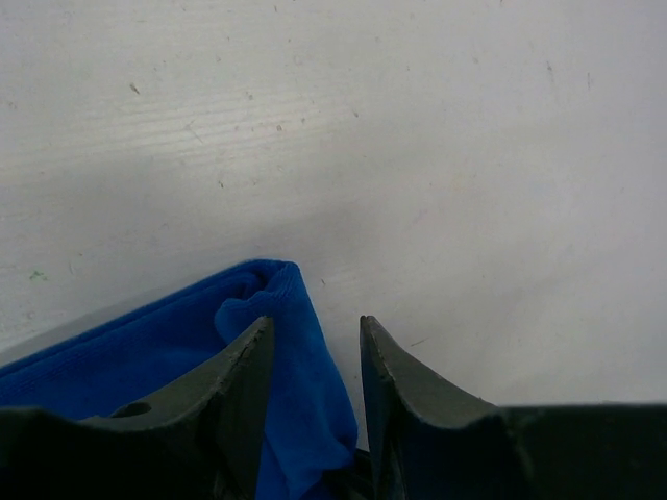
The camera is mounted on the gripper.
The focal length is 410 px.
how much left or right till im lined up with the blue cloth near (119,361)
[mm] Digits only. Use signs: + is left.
89
